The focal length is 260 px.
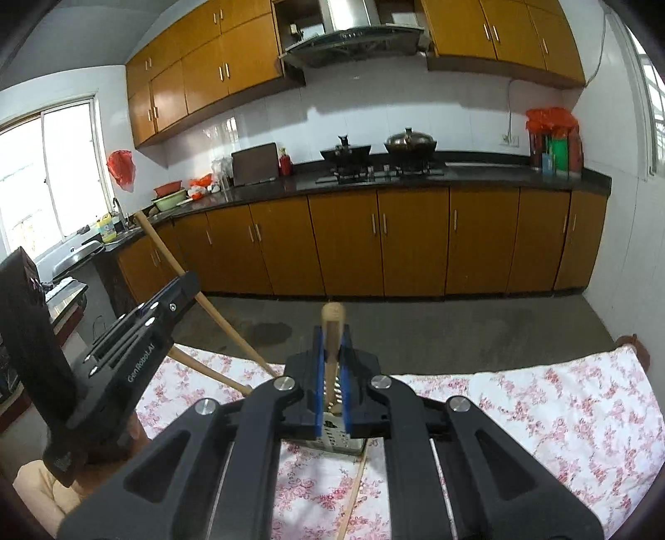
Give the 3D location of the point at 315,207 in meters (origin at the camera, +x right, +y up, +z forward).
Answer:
(-0.084, 0.348, 1.381)

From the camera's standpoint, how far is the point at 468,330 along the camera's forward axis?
1230 millimetres

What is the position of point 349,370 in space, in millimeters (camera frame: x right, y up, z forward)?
(7, -36, 86)

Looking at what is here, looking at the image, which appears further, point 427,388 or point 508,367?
point 508,367

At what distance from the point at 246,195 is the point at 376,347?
4.015ft

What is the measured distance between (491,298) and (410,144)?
1.07 m

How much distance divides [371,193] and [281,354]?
0.99 meters

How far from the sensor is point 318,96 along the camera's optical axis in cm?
153.6

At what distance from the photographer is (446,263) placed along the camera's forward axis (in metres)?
1.35

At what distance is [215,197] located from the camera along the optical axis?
69.02 inches

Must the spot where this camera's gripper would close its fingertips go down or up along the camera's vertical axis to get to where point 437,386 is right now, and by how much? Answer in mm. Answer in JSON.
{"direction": "down", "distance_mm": 157}

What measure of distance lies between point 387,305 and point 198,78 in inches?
82.55

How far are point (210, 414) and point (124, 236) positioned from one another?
79.19 inches

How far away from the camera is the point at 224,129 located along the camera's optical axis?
1.82 metres

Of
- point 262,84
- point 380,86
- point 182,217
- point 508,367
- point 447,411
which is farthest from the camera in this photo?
point 182,217

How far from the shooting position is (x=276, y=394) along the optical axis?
0.07 metres

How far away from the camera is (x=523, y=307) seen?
1256mm

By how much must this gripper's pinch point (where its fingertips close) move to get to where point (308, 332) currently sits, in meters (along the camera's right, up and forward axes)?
(-0.132, -0.325, 1.343)

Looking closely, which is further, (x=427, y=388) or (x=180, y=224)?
(x=180, y=224)

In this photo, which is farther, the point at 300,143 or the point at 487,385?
the point at 300,143

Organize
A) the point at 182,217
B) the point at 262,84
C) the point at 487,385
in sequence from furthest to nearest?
1. the point at 182,217
2. the point at 262,84
3. the point at 487,385

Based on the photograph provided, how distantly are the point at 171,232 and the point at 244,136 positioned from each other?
971mm

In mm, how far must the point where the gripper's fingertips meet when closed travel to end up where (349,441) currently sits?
230

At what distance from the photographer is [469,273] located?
1346 millimetres

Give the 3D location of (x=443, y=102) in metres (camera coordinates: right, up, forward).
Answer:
(0.770, 1.156, 1.346)

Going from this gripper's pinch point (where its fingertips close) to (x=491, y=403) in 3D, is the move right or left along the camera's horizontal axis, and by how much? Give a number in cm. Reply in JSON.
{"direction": "right", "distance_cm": 25.8}

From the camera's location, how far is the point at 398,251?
1394mm
